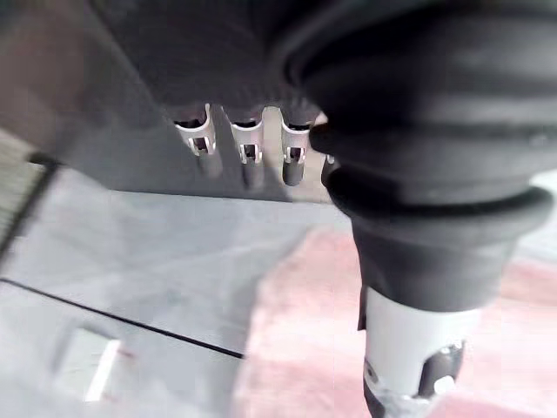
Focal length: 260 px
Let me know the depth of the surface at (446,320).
The surface at (446,320) sits about 7.1 centimetres away.

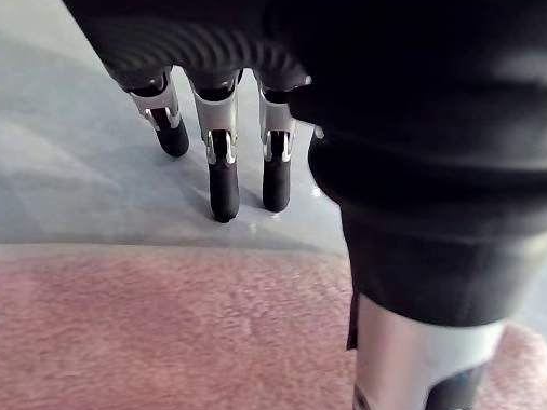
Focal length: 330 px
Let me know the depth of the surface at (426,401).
The surface at (426,401) sits about 6.3 centimetres away.

